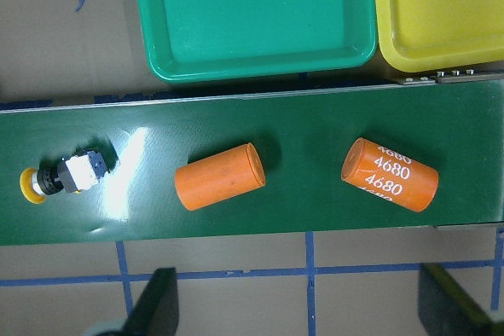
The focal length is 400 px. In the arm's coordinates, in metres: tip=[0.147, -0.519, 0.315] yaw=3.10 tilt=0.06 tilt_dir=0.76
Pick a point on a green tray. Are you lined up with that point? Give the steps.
Green tray: pixel (239, 1)
Where the gripper would land: (288, 150)
Offset right in the image ≈ -0.052 m
Offset up in the image ≈ 0.158 m
Image right, in the arm's axes = (cos(yaw), sin(yaw)) = (cos(3.10), sin(3.10)) = (-0.999, 0.042)
Image up, in the arm's axes = (-sin(yaw), cos(yaw)) = (-0.042, -0.999)
Move = offset right × image right + offset up × image up = -0.052 × (-0.999, 0.042) + 0.158 × (-0.042, -0.999) = (0.045, -0.160) m
Target = tip + move = (0.147, -0.519) + (0.045, -0.160) = (0.192, -0.679) m
Length of the move = √(0.045² + (-0.160)²) = 0.166 m
Lined up (within 0.02 m)? 0.166 ≥ 0.02, so no
